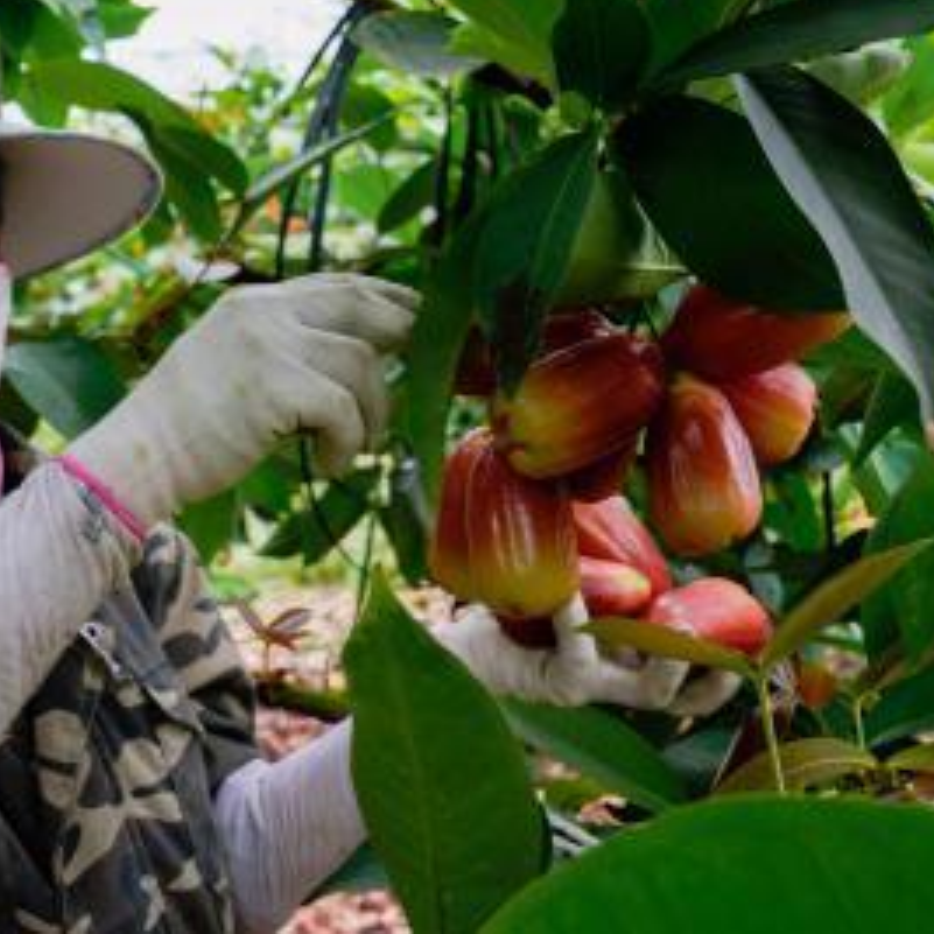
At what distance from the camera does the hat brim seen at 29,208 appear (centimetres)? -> Looks like 143.7 cm.
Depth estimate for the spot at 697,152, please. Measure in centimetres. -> I'd estimate 81.0 cm.
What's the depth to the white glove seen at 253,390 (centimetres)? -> It's 111.2 cm away.
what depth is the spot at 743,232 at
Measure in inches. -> Its depth is about 31.5 in.
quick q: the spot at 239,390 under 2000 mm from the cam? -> Yes
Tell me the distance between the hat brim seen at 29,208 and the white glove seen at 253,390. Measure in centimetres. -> My estimate is 37.0 cm.
